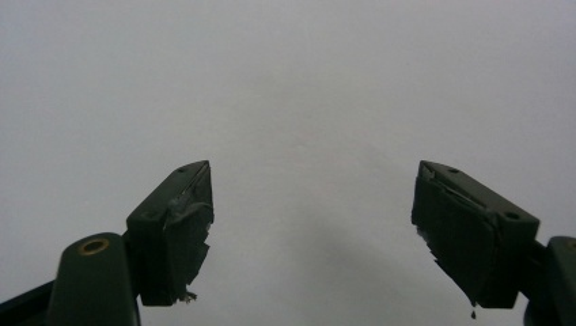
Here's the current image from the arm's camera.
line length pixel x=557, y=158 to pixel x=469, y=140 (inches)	2.0
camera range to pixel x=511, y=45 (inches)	8.3
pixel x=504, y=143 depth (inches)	6.7
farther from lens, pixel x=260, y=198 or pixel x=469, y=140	pixel x=469, y=140
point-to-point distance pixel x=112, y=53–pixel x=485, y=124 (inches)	9.3
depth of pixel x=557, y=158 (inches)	6.6
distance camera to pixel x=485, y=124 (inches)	6.9
